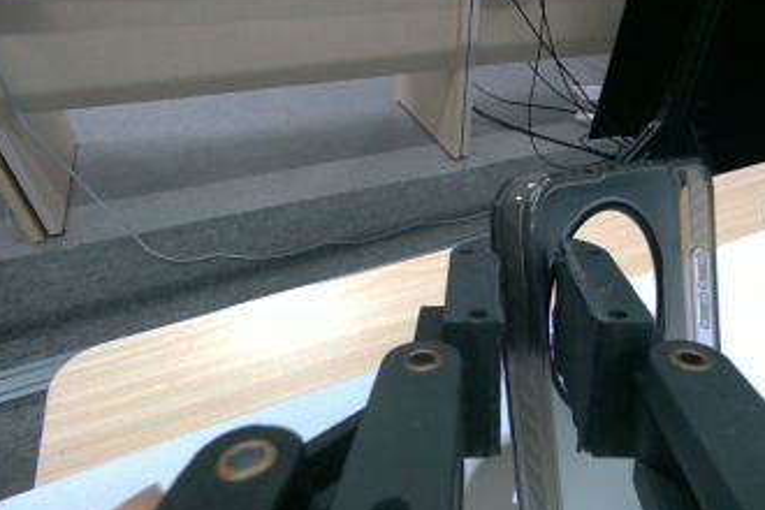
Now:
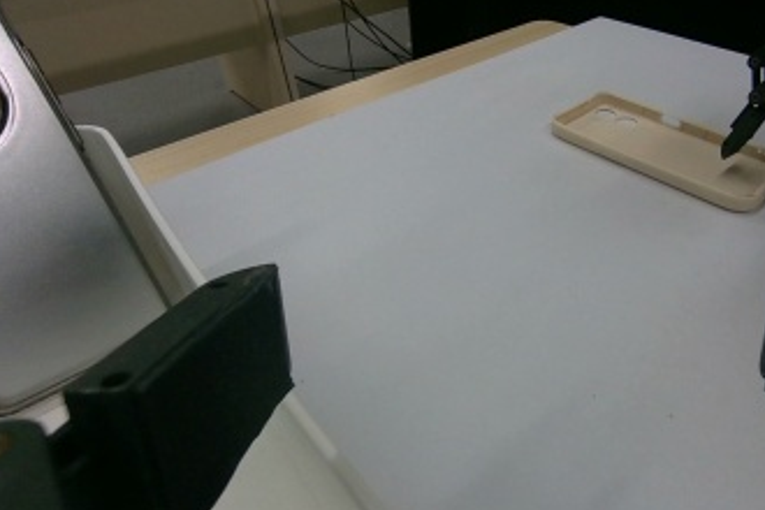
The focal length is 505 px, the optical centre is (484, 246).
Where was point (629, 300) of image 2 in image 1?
out of view
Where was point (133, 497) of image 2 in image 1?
on the gripper
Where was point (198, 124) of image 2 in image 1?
[365, 129]
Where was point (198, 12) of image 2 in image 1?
[406, 32]
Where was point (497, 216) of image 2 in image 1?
out of view
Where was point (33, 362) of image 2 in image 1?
out of view
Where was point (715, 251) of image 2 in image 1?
out of view
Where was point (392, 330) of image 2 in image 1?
out of view
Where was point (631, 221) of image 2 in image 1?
out of view
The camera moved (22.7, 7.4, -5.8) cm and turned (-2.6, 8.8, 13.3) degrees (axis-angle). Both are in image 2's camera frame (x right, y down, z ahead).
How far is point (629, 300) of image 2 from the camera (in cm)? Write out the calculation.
Same point in image 1: out of view, so can't triangulate
Depth ≈ 27.8 cm
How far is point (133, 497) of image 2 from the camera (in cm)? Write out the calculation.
Same point in image 1: it moves with the camera, so can't triangulate
Depth ≈ 5.8 cm
